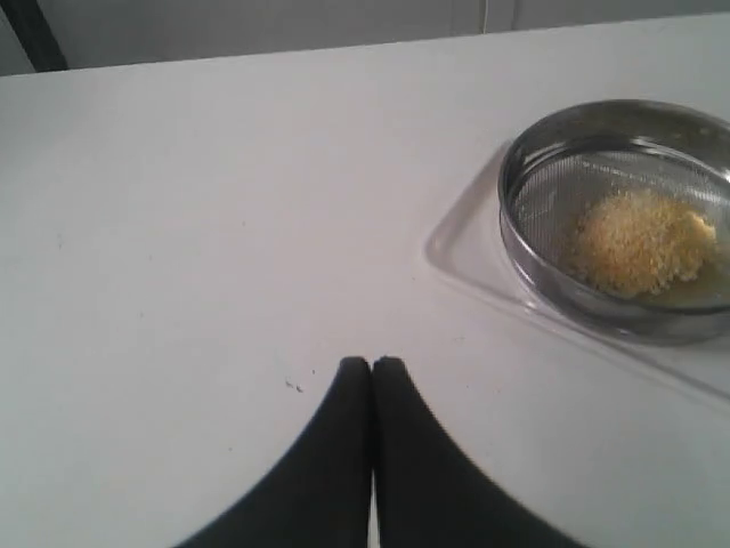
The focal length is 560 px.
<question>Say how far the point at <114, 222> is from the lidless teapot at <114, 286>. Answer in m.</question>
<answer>no lidless teapot visible</answer>
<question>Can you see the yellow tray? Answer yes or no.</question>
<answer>no</answer>
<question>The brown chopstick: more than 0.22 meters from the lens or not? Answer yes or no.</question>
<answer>not in frame</answer>
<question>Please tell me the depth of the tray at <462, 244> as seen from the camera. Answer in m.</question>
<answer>0.448 meters</answer>
